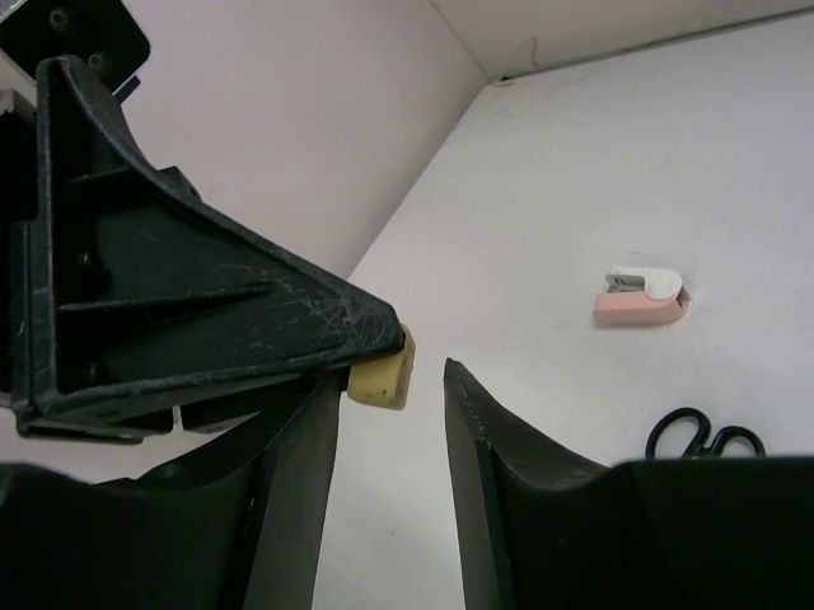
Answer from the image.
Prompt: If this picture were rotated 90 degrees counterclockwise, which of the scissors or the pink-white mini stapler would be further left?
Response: The pink-white mini stapler

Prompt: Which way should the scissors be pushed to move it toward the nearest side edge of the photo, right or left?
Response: Right

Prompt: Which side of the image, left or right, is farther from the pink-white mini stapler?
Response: Left

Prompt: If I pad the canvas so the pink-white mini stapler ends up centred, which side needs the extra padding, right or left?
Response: Right

